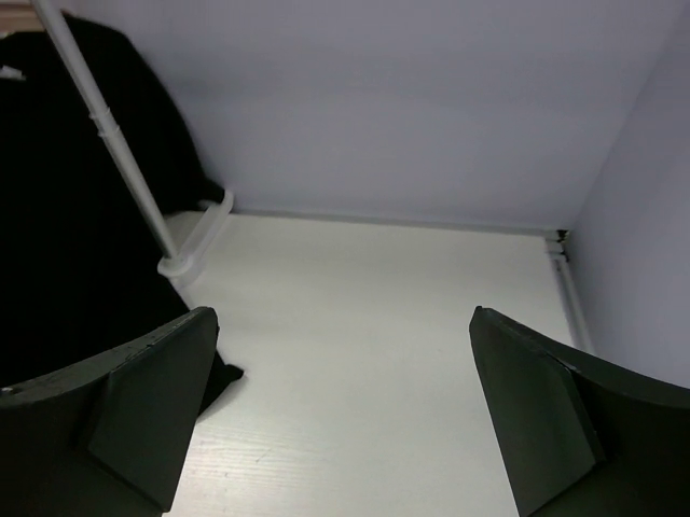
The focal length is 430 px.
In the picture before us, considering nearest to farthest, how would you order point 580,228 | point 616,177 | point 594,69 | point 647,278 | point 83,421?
point 83,421
point 647,278
point 594,69
point 616,177
point 580,228

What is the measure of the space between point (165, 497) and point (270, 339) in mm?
480

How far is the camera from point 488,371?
0.129m

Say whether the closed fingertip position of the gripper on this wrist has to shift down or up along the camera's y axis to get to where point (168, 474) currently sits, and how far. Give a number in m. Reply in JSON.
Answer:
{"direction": "down", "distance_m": 0.037}

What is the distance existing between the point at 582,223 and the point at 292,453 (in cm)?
55.7

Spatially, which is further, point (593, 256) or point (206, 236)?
point (206, 236)

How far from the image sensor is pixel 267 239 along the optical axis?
71.9 centimetres

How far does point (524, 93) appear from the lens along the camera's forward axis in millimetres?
573

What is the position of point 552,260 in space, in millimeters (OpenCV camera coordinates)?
(342, 5, 684)

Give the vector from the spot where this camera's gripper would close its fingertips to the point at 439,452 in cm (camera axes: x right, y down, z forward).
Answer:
(11.0, 20.0, 32.6)

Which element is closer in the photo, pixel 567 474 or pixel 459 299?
pixel 567 474

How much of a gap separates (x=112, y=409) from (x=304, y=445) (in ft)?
1.442

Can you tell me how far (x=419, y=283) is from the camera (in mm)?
645

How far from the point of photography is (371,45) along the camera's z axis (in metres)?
0.558

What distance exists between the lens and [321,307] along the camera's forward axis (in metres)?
0.618

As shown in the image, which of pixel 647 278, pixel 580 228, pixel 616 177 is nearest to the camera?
pixel 647 278

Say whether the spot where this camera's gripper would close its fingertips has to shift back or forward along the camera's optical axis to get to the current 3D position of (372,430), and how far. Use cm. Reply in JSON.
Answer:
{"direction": "forward", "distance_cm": 34.5}

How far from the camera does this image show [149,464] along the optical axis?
0.100m

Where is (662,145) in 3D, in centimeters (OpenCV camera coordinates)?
(37.6, -13.0, 49.2)

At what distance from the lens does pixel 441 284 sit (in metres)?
0.642

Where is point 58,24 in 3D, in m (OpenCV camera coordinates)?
(-0.270, -0.222, 0.401)

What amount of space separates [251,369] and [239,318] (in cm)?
8.8

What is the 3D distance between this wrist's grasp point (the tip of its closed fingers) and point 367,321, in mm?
458

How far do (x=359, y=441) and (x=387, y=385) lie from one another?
0.079m

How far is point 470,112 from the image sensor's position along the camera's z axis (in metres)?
0.604

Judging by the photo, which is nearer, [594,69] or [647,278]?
[647,278]

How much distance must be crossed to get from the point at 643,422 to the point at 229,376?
53.0cm
